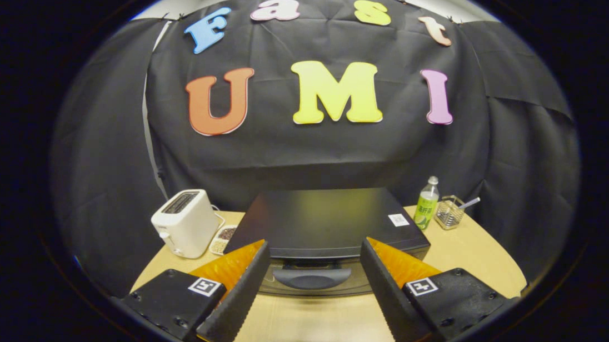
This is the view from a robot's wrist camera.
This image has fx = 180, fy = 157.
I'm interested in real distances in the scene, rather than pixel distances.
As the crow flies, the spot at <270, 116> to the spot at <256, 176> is two hundred sixty-five millimetres.
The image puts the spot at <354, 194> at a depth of three hundred seventy-seven millimetres.
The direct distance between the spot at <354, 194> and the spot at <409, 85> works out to six hundred twenty-one millimetres.
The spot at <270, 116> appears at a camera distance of six hundred twenty-eight millimetres.
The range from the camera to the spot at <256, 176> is six hundred seventy-four millimetres.
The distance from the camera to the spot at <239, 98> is six hundred three millimetres.
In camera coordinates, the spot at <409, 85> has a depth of five hundred eighty-two millimetres.
